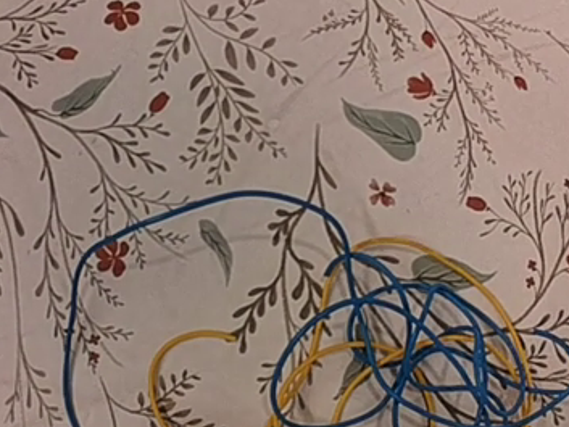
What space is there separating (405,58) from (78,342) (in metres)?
0.170

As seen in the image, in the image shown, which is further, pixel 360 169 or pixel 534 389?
pixel 360 169

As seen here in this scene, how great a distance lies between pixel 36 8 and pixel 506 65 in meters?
0.211

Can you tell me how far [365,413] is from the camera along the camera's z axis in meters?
0.183

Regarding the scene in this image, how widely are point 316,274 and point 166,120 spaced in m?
0.082

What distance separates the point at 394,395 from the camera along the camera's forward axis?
0.171 meters

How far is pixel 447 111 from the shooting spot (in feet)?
0.699

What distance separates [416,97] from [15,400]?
0.194 meters

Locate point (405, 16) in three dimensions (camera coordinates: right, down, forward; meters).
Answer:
(0.053, -0.085, 0.224)

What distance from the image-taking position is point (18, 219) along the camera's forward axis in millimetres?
194

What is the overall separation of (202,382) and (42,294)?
0.068 m

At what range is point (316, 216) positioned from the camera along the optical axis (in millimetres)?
200

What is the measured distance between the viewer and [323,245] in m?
0.197

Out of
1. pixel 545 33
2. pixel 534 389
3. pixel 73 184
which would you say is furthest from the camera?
pixel 545 33

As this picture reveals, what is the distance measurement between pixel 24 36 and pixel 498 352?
231 millimetres

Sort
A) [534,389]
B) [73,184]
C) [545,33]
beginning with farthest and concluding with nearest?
[545,33] > [73,184] > [534,389]

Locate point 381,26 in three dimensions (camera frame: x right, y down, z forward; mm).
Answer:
(41, -79, 222)

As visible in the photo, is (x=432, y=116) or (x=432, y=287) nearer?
(x=432, y=287)

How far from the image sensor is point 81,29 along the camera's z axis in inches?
8.52

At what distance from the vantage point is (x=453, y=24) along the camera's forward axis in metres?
0.224

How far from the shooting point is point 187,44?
0.216 metres

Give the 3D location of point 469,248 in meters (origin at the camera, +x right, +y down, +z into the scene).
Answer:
(0.070, 0.013, 0.199)
